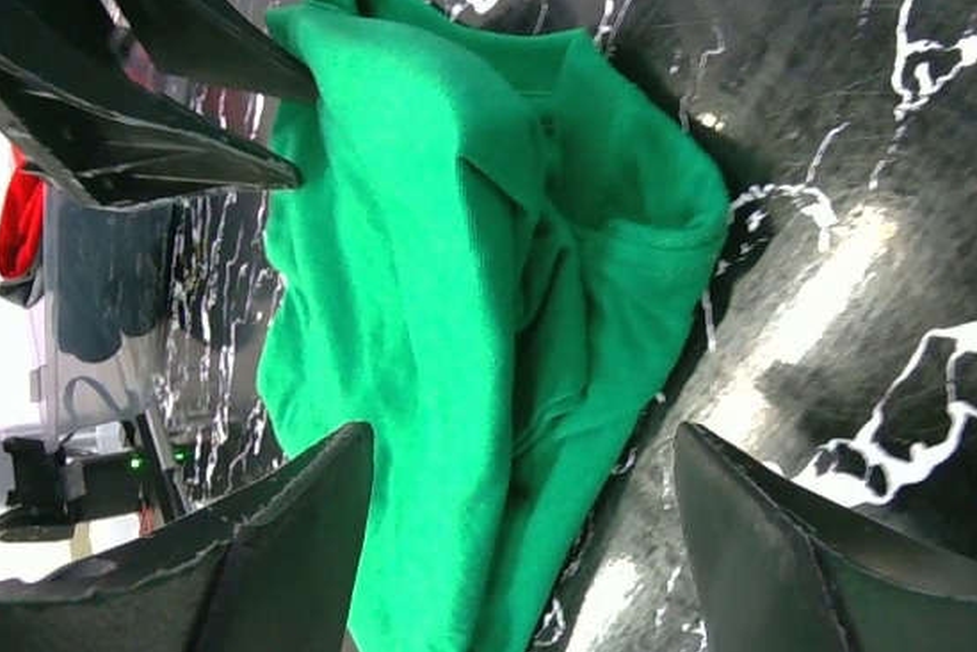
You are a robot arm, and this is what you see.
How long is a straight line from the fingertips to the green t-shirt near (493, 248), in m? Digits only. 0.051
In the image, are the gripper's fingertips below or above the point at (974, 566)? above
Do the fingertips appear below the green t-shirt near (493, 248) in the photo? yes
